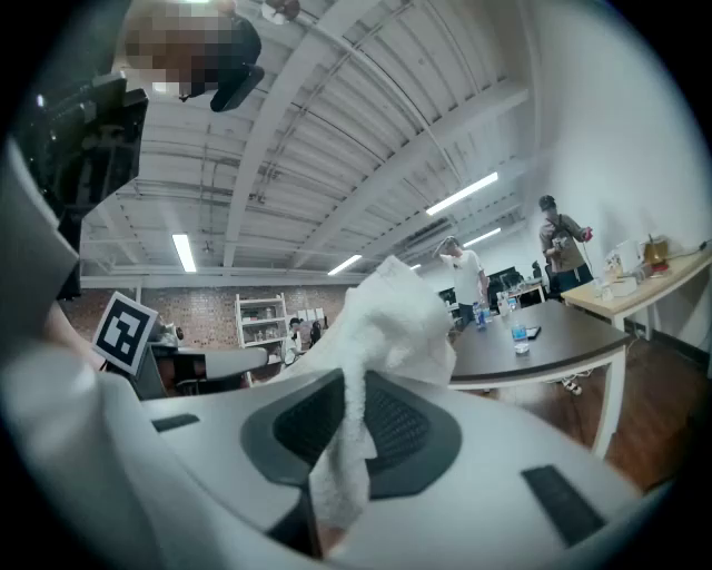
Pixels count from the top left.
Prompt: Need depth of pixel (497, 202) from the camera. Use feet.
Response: 11 feet

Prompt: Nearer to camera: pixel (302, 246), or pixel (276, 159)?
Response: pixel (276, 159)

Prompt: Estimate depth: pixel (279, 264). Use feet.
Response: 14 feet

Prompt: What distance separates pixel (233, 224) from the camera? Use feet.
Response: 7 feet

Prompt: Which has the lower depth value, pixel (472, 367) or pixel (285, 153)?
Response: pixel (472, 367)

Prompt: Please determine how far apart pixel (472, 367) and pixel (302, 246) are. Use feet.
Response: 12 feet

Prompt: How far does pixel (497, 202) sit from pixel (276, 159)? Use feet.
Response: 17 feet

